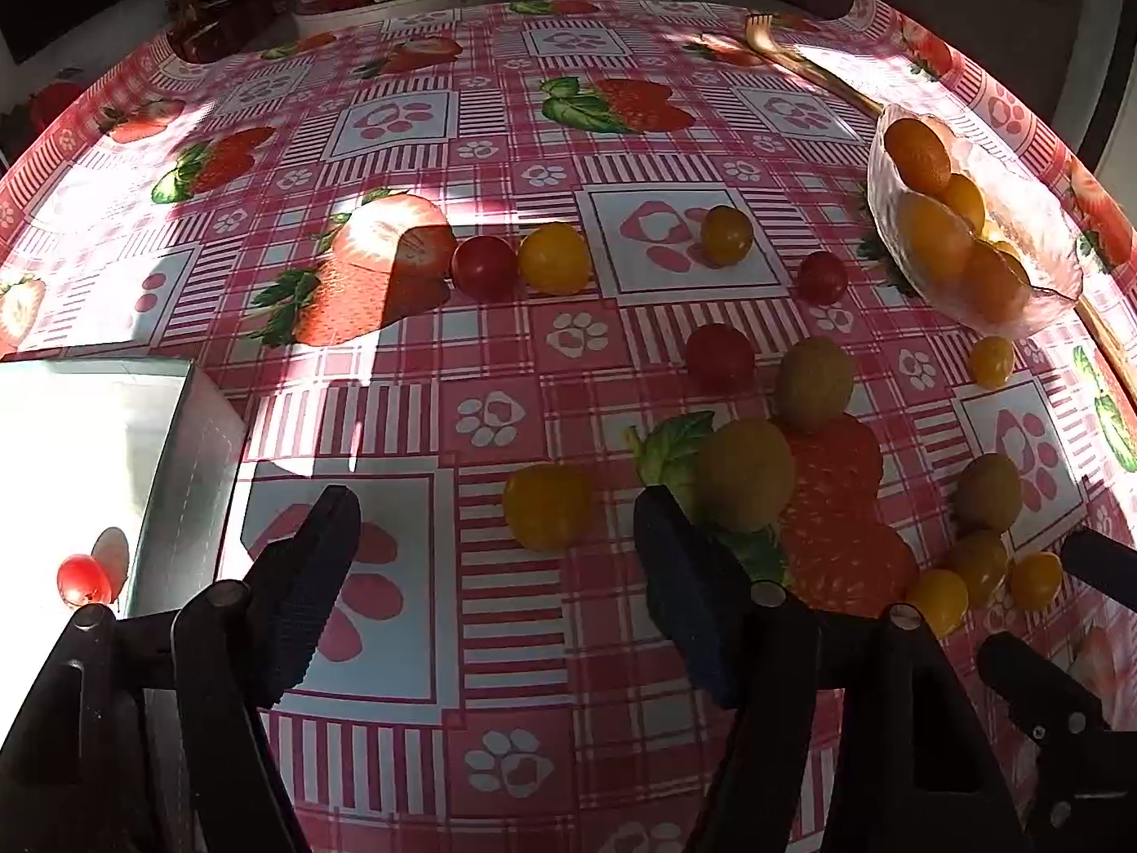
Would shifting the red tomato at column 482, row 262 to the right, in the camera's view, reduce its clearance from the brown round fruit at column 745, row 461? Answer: Yes.
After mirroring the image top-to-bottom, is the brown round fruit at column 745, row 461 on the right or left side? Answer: Right.
